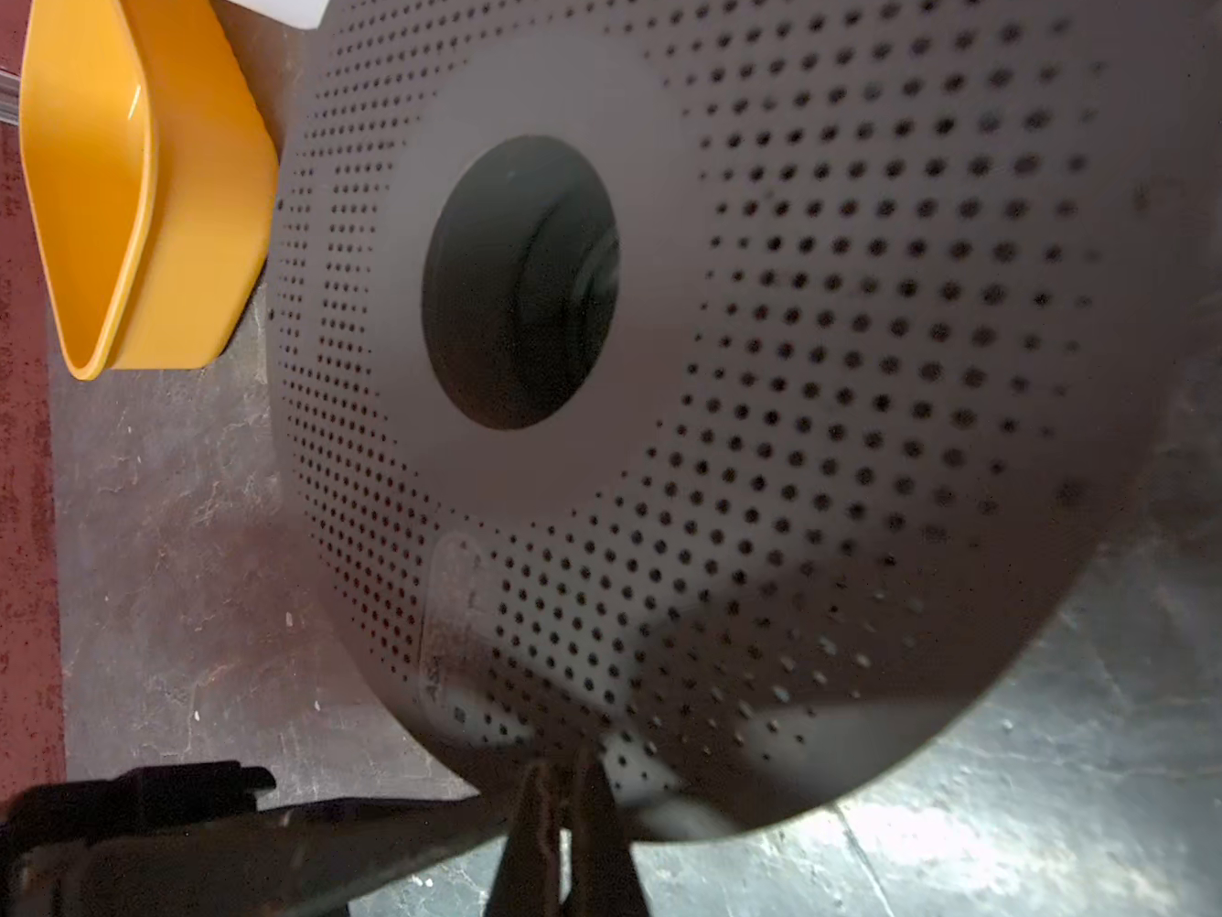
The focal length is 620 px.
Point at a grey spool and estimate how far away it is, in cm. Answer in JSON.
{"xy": [721, 564], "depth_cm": 9.4}
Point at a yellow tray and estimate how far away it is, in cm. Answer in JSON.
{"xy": [147, 148], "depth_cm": 25.5}
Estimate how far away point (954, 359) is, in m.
0.075
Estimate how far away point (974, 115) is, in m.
0.073
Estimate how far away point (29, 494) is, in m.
0.658
